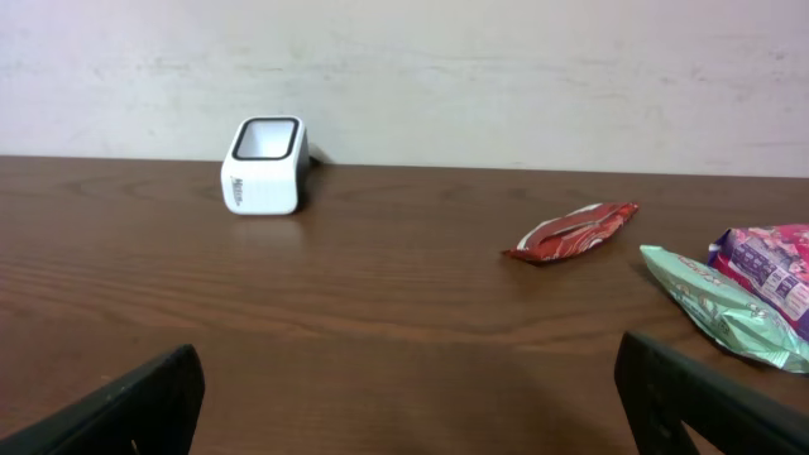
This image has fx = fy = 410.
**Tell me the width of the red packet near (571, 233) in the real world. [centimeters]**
4.1 cm.

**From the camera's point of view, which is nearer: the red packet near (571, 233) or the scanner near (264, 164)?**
The red packet.

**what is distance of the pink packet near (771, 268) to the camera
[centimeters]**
33.0 cm.

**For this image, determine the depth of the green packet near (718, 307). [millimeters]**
290 mm.

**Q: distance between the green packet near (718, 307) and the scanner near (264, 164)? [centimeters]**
44.0 cm.

